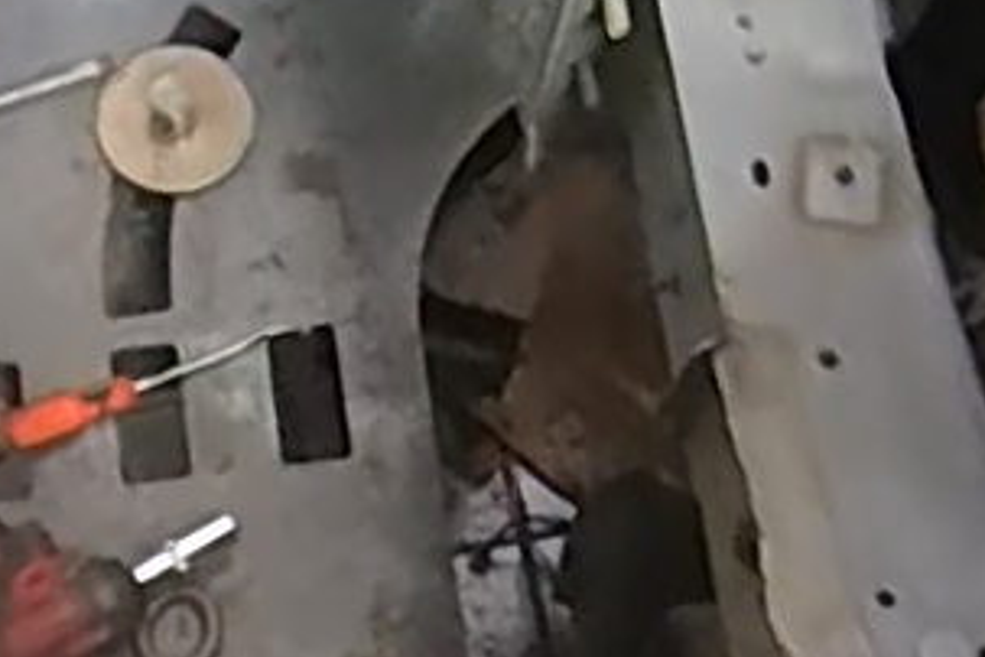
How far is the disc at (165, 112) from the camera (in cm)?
145.2
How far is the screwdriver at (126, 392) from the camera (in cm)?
139.0
